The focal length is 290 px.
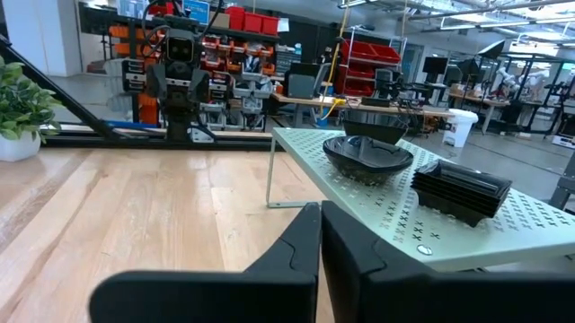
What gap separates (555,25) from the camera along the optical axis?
4.431m

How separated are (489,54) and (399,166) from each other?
18.302 ft

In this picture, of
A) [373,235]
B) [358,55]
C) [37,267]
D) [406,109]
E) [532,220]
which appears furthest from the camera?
[358,55]

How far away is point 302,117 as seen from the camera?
3200mm

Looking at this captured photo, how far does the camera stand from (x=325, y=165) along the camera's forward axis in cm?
31.6

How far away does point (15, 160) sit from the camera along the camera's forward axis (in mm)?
553

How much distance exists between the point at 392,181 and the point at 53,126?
0.668 meters

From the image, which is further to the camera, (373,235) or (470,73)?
(470,73)

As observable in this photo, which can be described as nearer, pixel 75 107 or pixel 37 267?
pixel 37 267

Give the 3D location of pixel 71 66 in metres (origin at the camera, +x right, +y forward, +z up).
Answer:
(-3.216, 4.220, 1.426)

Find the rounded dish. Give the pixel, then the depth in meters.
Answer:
[367, 157], 0.285 meters

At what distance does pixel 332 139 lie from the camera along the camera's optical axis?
0.324 metres

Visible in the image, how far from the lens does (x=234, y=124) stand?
270.7 cm

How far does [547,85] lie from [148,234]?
6.212 meters

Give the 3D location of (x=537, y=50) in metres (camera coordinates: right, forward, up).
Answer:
(3.974, 4.577, 1.804)

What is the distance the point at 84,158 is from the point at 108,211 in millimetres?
249

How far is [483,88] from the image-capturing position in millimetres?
4669

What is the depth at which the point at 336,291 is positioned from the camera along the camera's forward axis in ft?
0.262
